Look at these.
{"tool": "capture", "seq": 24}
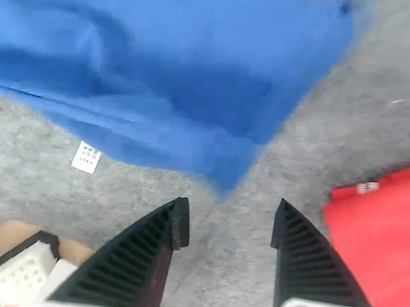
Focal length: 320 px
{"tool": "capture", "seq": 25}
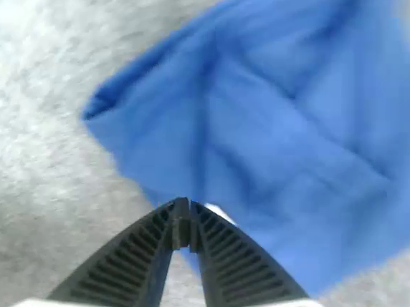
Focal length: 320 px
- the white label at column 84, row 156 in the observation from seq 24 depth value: 0.216m.
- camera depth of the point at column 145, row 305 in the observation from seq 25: 0.084m.
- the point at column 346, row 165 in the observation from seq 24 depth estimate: 0.207m.
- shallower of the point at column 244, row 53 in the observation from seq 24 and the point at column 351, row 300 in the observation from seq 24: The point at column 351, row 300 in the observation from seq 24.
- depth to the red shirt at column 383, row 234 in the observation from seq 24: 0.201m.
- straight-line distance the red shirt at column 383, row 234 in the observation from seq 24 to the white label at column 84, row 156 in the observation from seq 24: 0.198m.
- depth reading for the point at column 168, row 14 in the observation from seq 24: 0.173m.
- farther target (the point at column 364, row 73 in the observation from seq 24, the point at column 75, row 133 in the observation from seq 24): The point at column 75, row 133 in the observation from seq 24.
